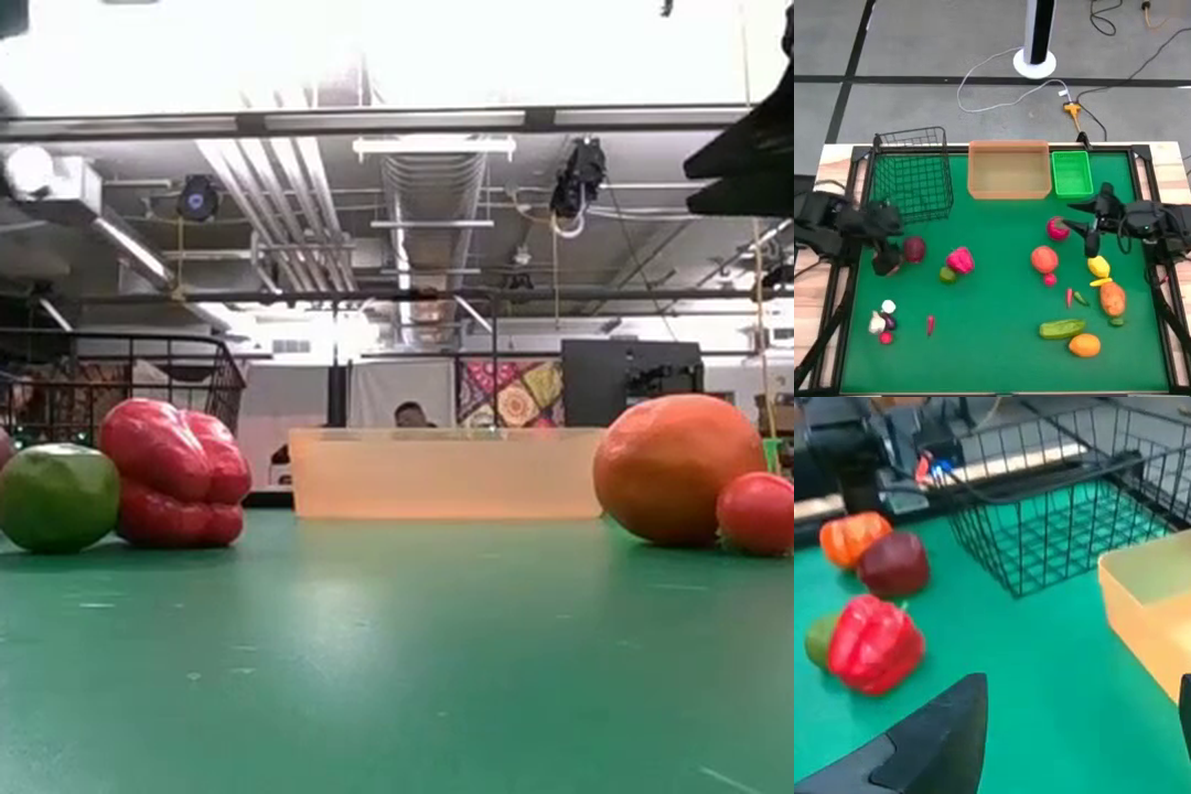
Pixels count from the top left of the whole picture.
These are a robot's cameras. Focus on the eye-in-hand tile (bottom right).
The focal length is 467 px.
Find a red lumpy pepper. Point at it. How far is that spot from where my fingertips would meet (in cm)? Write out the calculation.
Where the fingertips would meet: pixel (1096, 698), depth ≈ 10.9 cm
Red lumpy pepper: pixel (871, 644), depth ≈ 37.5 cm
Forward = object depth - fingertip depth = 37.5 - 10.9 = 26.6 cm
Right of the fingertips ≈ -15.5 cm
Down from the fingertips ≈ 0.2 cm
Total distance = sqrt(forward^2 + right^2 + down^2) = sqrt(26.6^2 + (-15.5)^2 + 0.2^2) = 30.8 cm
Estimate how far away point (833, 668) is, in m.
0.378
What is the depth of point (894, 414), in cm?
160.9
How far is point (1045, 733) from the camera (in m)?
0.351
